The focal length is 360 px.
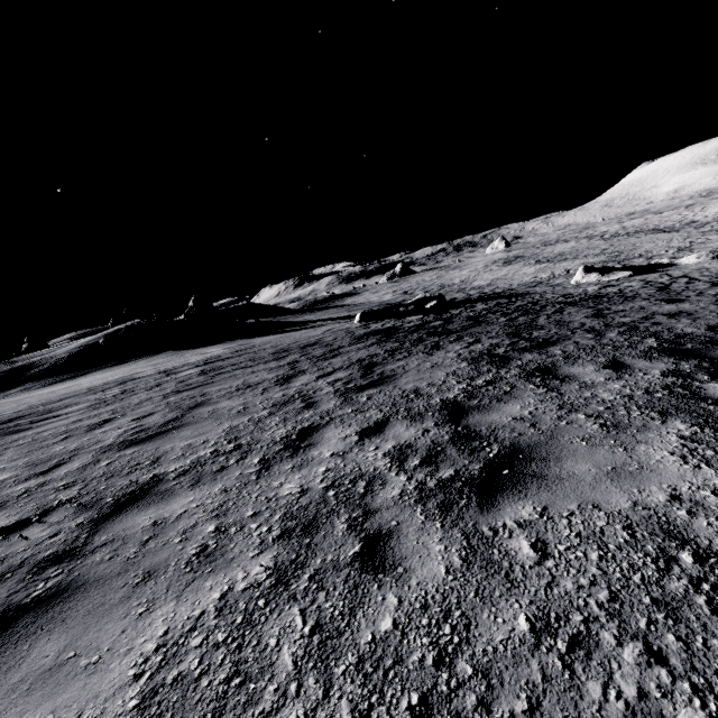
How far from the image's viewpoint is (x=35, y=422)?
10.1m

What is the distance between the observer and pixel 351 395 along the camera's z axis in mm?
6707

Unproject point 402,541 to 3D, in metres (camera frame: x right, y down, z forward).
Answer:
(0.32, 1.36, 2.67)

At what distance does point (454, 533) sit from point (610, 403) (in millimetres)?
3050

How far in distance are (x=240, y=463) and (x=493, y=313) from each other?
13725 mm

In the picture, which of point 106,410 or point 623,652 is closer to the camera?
point 623,652

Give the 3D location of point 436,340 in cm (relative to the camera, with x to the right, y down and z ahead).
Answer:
(239, -57, 1101)

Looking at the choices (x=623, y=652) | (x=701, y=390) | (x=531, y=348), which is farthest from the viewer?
(x=531, y=348)

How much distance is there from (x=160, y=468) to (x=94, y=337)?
31676 millimetres

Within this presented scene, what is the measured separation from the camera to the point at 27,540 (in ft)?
12.0

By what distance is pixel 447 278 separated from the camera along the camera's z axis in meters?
69.6

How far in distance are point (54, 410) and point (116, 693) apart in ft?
41.9

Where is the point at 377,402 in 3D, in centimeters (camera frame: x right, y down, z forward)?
(31, 73, 604)

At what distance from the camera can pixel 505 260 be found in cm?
7344

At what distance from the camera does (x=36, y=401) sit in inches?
568

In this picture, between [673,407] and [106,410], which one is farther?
[106,410]

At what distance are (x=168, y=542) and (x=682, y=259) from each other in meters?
33.6

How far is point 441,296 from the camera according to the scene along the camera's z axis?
26125 mm

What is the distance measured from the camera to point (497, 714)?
1529mm

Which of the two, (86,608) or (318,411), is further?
(318,411)

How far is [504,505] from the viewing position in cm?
287

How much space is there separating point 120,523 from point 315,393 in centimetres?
410

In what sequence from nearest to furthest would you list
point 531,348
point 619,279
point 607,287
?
point 531,348 → point 607,287 → point 619,279
